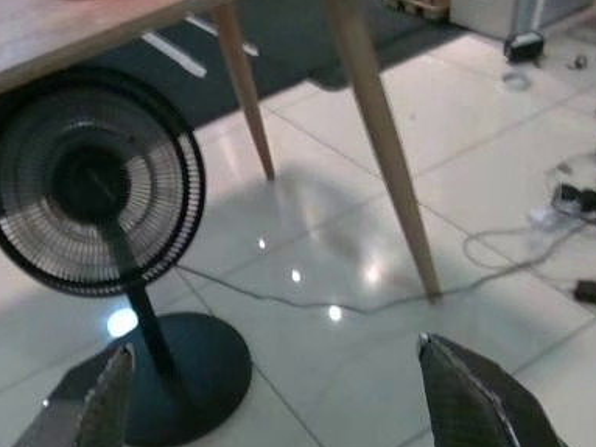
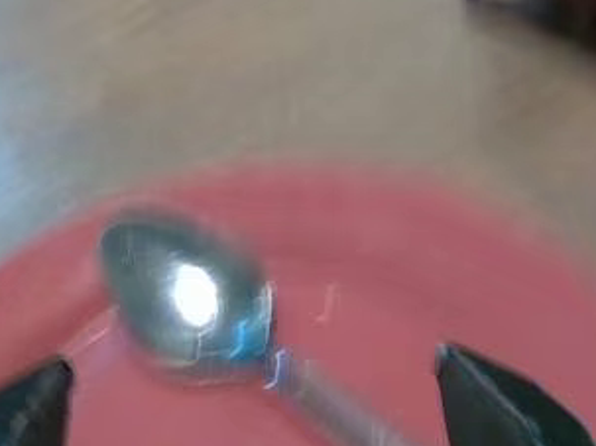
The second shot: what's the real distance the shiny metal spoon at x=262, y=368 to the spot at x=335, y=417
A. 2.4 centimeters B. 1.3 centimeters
A. 2.4 centimeters
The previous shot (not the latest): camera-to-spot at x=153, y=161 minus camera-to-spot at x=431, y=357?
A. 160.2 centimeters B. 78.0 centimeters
B. 78.0 centimeters
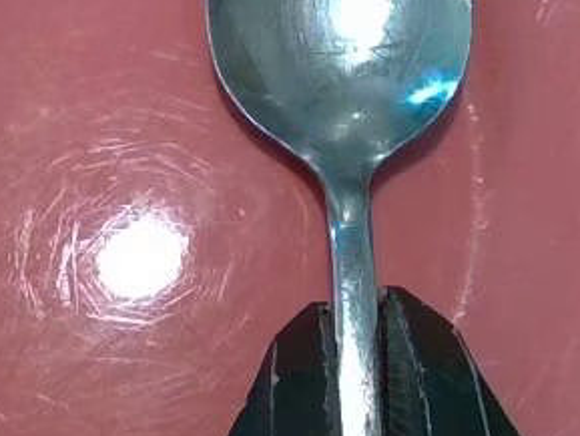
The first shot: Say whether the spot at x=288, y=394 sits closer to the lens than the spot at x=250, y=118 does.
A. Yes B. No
A. Yes
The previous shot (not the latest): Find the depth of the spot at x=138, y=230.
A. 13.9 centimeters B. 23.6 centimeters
B. 23.6 centimeters
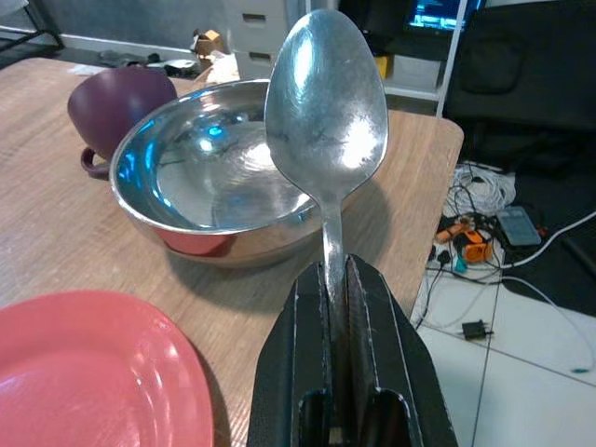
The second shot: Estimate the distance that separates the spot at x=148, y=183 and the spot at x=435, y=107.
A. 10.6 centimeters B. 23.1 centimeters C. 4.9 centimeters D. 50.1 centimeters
A. 10.6 centimeters
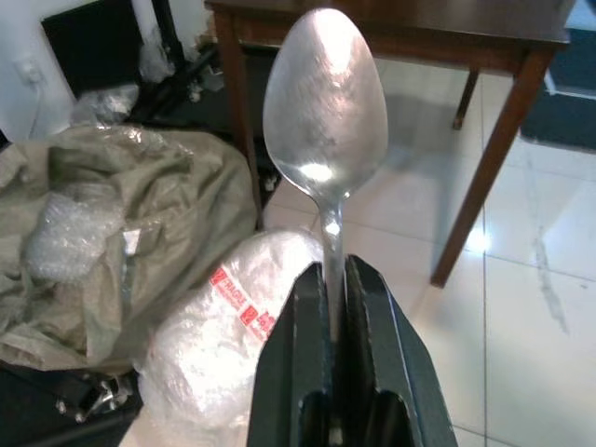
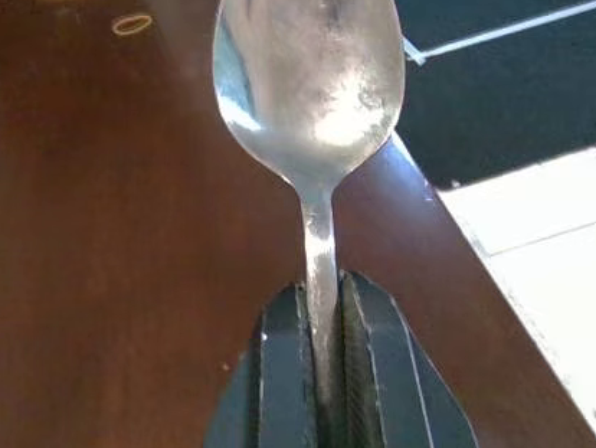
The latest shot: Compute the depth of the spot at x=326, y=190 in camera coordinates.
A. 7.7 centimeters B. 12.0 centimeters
B. 12.0 centimeters
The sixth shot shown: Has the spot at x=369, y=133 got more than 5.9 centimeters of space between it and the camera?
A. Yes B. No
A. Yes
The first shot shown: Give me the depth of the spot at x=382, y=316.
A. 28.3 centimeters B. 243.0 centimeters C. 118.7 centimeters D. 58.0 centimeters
C. 118.7 centimeters
